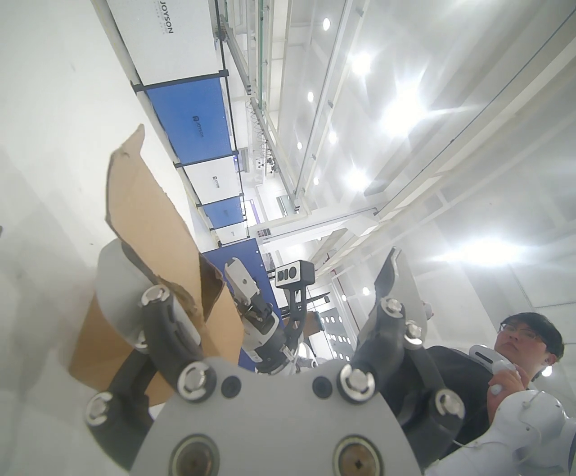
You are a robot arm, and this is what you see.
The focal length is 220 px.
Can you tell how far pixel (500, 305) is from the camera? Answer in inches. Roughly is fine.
Roughly 157 inches
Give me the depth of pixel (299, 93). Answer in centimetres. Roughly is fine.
Roughly 562 centimetres
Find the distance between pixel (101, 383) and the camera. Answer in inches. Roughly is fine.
Roughly 5 inches
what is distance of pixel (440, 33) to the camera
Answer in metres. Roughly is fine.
Roughly 3.01 metres
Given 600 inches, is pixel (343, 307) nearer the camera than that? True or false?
True
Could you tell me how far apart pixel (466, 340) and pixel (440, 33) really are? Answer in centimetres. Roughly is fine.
Roughly 603 centimetres
